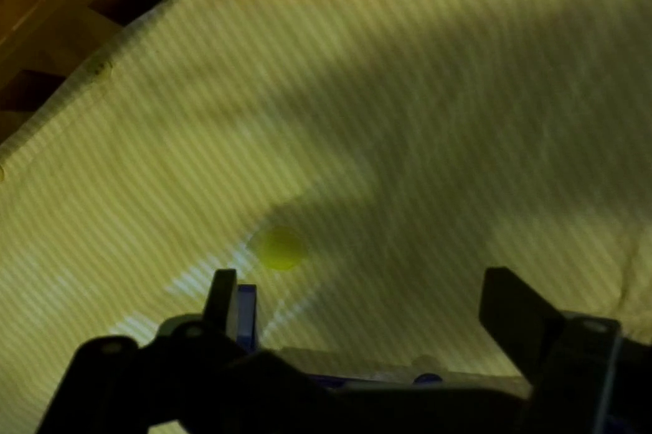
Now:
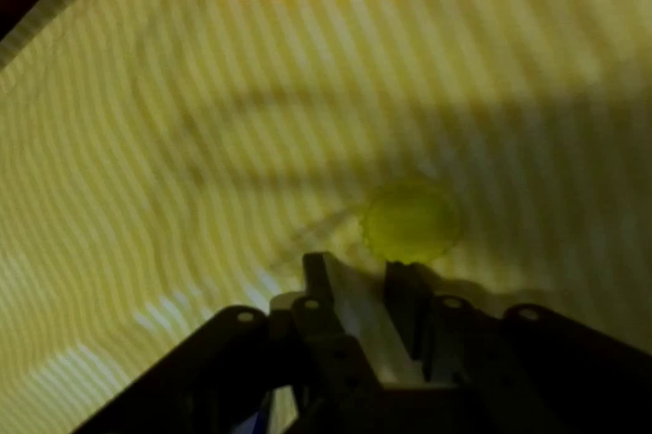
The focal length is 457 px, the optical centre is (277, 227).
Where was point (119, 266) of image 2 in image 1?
[148, 262]
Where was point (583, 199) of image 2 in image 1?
[382, 182]
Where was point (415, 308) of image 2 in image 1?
on the gripper
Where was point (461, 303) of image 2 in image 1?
on the gripper
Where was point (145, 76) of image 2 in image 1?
[147, 147]
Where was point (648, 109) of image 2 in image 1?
[398, 143]
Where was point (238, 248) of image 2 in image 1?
[227, 235]
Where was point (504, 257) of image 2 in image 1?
[357, 212]
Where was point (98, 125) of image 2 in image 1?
[117, 180]
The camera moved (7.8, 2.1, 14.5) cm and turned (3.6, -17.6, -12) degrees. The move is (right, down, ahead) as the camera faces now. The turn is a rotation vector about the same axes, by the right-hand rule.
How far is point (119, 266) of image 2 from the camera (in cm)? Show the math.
Same point in image 1: (148, 262)
Lens distortion: small
With the camera's turn undone = (148, 262) rotated by (-3.6, 17.6, 12) degrees = (283, 277)
Parallax in x = 283 - 119 = 164 px
Pixels from centre = 283 - 277 = 6 px
Depth = (focal length × move right - pixels from centre × move ahead) / parallax = (457 × 7.8 - 6 × 14.5) / 164 = (3564.6 - 87) / 164 = 3477.6 / 164 = 21.2 cm
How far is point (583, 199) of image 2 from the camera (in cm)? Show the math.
Same point in image 1: (382, 182)
Lens distortion: small
With the camera's turn undone = (382, 182) rotated by (-3.6, 17.6, 12) degrees = (550, 249)
Parallax in y = 249 - 199 = 50 px
Pixels from centre = 249 - 227 = 22 px
Depth = (focal length × move down - pixels from centre × move ahead) / parallax = (457 × 2.1 - 22 × 14.5) / 50 = (959.7 - 319) / 50 = 640.7 / 50 = 12.8 cm
